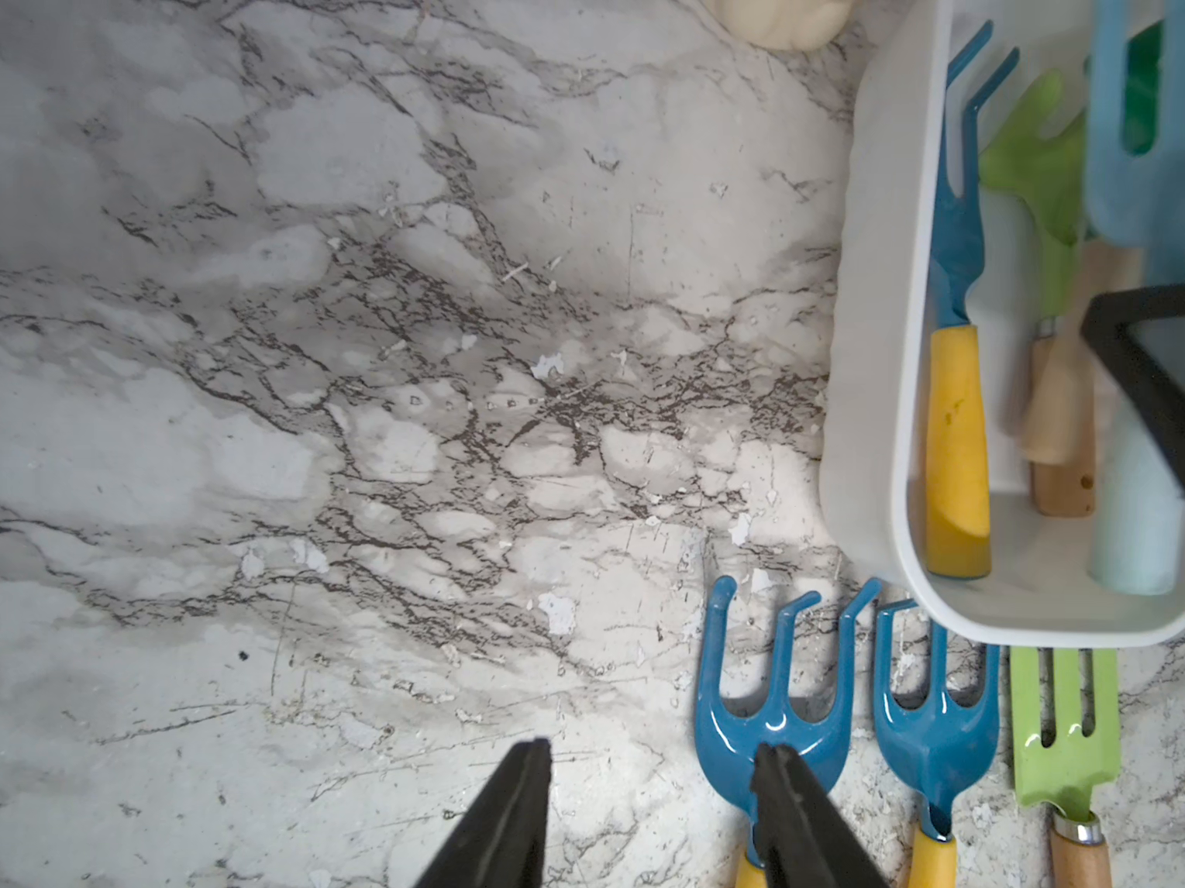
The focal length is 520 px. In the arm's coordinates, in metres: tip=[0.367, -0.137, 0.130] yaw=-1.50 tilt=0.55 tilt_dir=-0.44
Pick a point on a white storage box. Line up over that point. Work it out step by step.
White storage box: at (1038, 602)
Going straight down, the gripper lands at: (567, 612)
Gap right in the picture ≈ 0.183 m
Gap up in the picture ≈ 0.001 m
Picture right, in the arm's axes = (cos(yaw), sin(yaw)) = (cos(-1.50), sin(-1.50)) = (0.071, -0.997)
Picture up, in the arm's axes = (-sin(yaw), cos(yaw)) = (0.997, 0.071)
Move = gap right * picture right + gap up * picture up = 0.183 * (0.071, -0.997) + 0.001 * (0.997, 0.071) = (0.014, -0.182) m
New position = tip + move = (0.367, -0.137) + (0.014, -0.182) = (0.381, -0.319) m
Length of the move = sqrt(0.014^2 + (-0.182)^2) = 0.183 m
Lined up before the move (within 0.02 m)? 0.183 >= 0.02, so no
